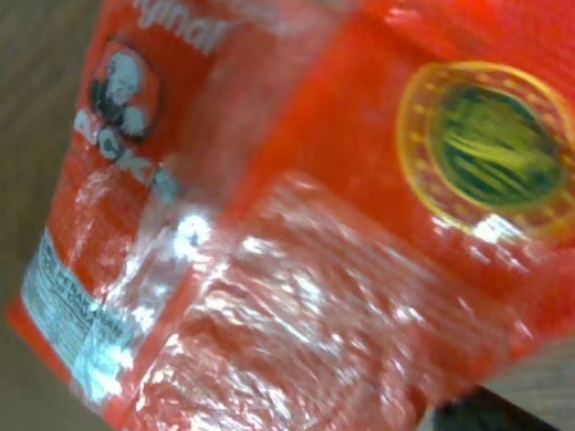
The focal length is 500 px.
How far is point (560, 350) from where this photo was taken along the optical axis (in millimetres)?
111

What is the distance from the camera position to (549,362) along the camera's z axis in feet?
0.370

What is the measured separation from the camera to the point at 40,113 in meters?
0.149

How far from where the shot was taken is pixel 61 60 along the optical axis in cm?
13.9

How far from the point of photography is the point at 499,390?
12.0cm

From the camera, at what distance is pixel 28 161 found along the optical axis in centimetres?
16.0

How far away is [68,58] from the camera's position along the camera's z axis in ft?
0.451

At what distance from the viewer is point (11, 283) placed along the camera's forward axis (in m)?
0.189
